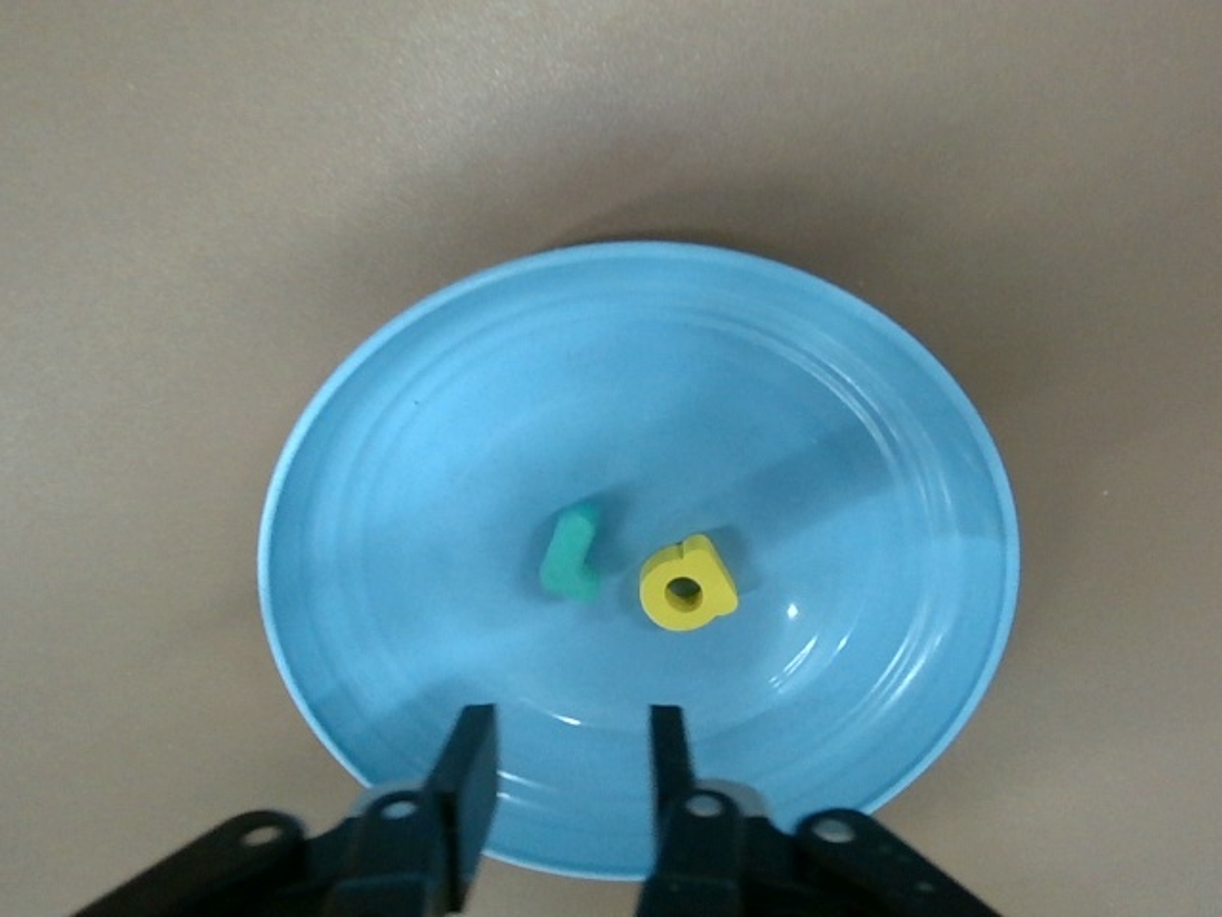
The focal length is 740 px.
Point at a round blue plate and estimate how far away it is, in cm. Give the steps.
Pixel: (715, 392)
Endpoints: (275, 654), (995, 449)
Size in pixels = √((995 - 275)² + (654 - 449)²) = 749 px
Physical size ≈ 18.9 cm
Distance from the camera = focal length × physical size / size in pixels = 740 × 18.9 / 749 = 18.7 cm
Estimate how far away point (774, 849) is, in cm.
11.3
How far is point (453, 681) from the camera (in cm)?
22.5
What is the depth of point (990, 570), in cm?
18.9
